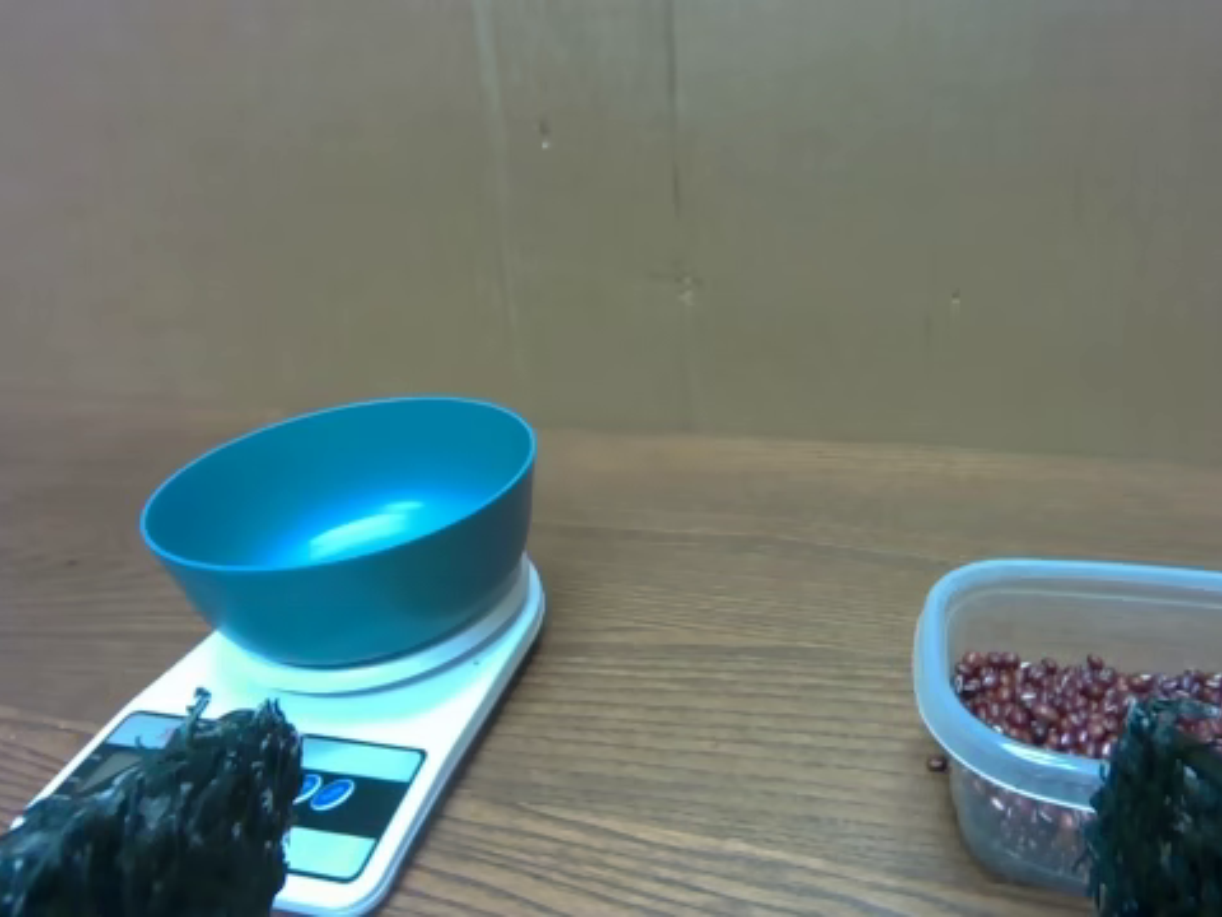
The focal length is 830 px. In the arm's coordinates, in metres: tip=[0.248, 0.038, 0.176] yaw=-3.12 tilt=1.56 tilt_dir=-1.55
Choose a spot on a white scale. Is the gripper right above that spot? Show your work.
White scale: at (390, 717)
Going straight down, the gripper lands: below the image
Offset right in the image ≈ -0.137 m
Offset up in the image ≈ 0.190 m
Image right, in the arm's axes = (cos(yaw), sin(yaw)) = (cos(-3.12), sin(-3.12)) = (-1.000, -0.022)
Image up, in the arm's axes = (-sin(yaw), cos(yaw)) = (0.022, -1.000)
Move = offset right * image right + offset up * image up = -0.137 * (-1.000, -0.022) + 0.190 * (0.022, -1.000) = (0.141, -0.187) m
Goal = tip + move = (0.248, 0.038) + (0.141, -0.187) = (0.389, -0.149) m
Length of the move = sqrt(0.141^2 + (-0.187)^2) = 0.234 m
Lined up (within 0.02 m)? 0.234 >= 0.02, so no
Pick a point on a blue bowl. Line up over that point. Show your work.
Blue bowl: at (339, 531)
Going straight down, the gripper lands: below the image
Offset right in the image ≈ -0.201 m
Offset up in the image ≈ 0.307 m
Image right, in the arm's axes = (cos(yaw), sin(yaw)) = (cos(-3.12), sin(-3.12)) = (-1.000, -0.022)
Image up, in the arm's axes = (-sin(yaw), cos(yaw)) = (0.022, -1.000)
Move = offset right * image right + offset up * image up = -0.201 * (-1.000, -0.022) + 0.307 * (0.022, -1.000) = (0.208, -0.303) m
Goal = tip + move = (0.248, 0.038) + (0.208, -0.303) = (0.456, -0.265) m
Length of the move = sqrt(0.208^2 + (-0.303)^2) = 0.368 m
Already lined up (within 0.02 m)? 0.368 >= 0.02, so no
